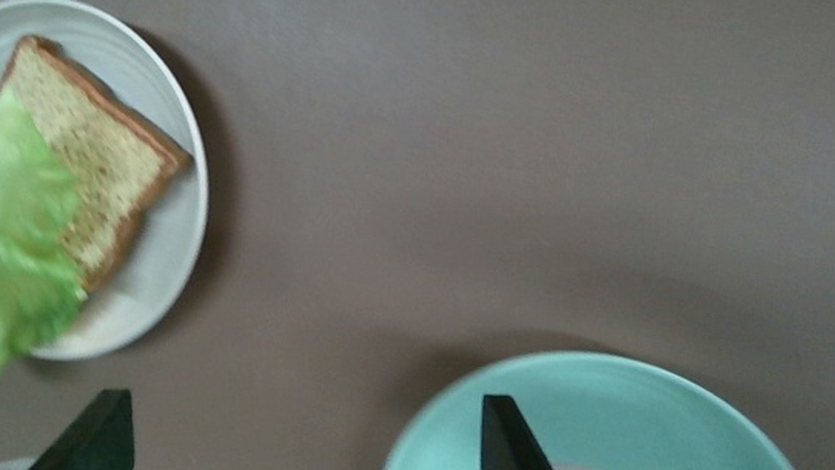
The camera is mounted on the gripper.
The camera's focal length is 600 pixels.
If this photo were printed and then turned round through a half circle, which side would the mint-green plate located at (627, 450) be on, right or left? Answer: left
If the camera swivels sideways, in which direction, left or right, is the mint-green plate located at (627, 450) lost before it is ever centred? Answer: left
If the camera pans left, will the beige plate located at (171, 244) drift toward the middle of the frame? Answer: yes
